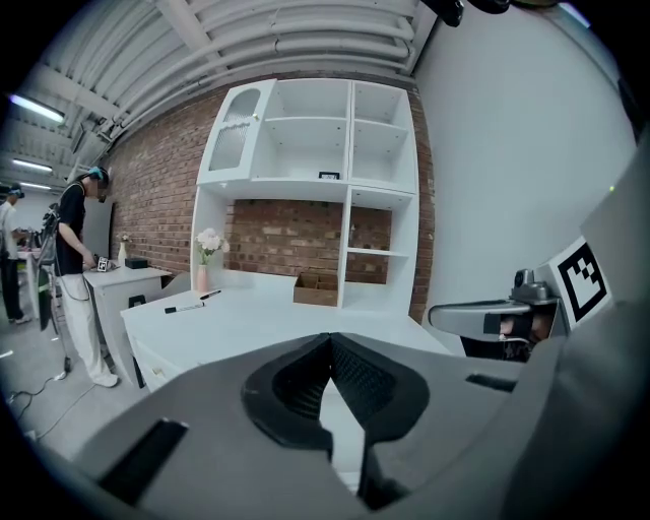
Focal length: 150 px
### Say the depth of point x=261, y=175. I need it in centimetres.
Maybe 64.5 cm.

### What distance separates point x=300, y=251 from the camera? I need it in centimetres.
Approximately 88.8 cm.

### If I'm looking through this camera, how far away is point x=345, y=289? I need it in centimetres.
That's 81.0 cm.

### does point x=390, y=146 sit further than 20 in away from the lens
Yes.

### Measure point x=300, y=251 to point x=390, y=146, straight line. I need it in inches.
Straight line: 30.6 in.

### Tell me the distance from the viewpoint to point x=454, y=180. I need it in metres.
Estimated at 0.669 m.

